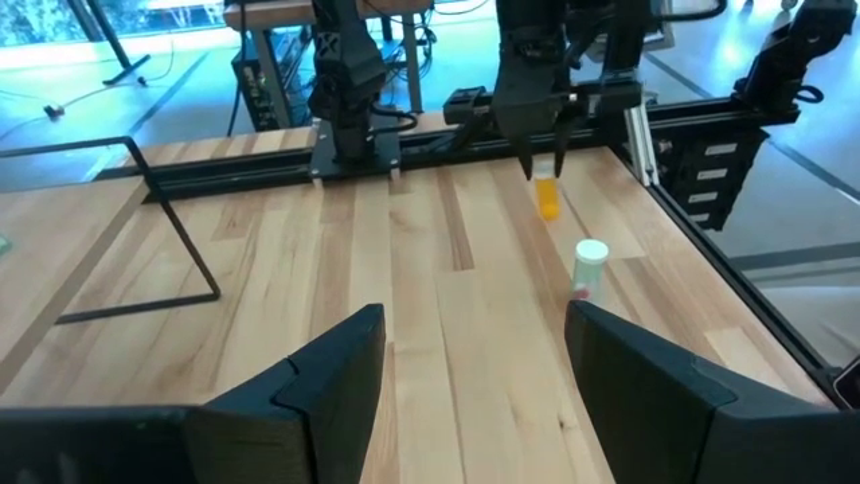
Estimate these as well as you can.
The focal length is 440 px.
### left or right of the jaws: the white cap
right

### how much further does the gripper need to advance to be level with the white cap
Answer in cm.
25.6

